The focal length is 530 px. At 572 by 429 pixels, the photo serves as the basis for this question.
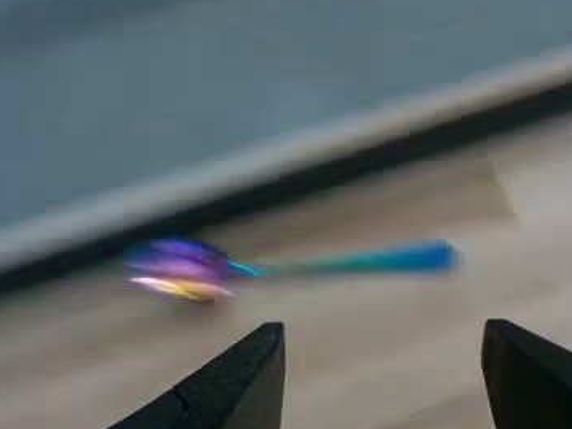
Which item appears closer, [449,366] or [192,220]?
[449,366]

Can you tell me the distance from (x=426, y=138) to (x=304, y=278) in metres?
0.106

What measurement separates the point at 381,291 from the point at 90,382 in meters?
0.164

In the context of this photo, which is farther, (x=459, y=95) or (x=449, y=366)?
(x=459, y=95)

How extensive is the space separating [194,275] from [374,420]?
12.0 centimetres

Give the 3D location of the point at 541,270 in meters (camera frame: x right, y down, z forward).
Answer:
(0.140, 0.030, 0.274)

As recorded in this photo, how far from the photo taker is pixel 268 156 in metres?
0.306

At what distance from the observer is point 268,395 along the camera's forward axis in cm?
8.9

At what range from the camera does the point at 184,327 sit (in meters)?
0.290

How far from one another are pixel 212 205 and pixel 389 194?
0.329 feet

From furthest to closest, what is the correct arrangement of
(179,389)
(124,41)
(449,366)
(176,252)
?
1. (124,41)
2. (176,252)
3. (449,366)
4. (179,389)

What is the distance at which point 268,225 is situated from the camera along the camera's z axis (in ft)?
0.994

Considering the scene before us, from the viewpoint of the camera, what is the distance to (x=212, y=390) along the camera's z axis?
2.93 inches

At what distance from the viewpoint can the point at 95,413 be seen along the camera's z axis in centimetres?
28.0

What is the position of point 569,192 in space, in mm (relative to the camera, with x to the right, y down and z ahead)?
(162, -13, 287)

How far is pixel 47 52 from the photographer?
0.423m

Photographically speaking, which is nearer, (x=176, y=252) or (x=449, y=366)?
(x=449, y=366)

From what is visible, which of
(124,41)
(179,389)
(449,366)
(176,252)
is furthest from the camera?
(124,41)

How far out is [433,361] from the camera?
0.265 m

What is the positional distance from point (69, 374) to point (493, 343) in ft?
0.843

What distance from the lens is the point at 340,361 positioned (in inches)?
10.71

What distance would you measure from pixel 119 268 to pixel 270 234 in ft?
0.288

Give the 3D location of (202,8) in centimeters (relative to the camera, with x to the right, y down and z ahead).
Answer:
(-6.3, -15.7, 42.1)
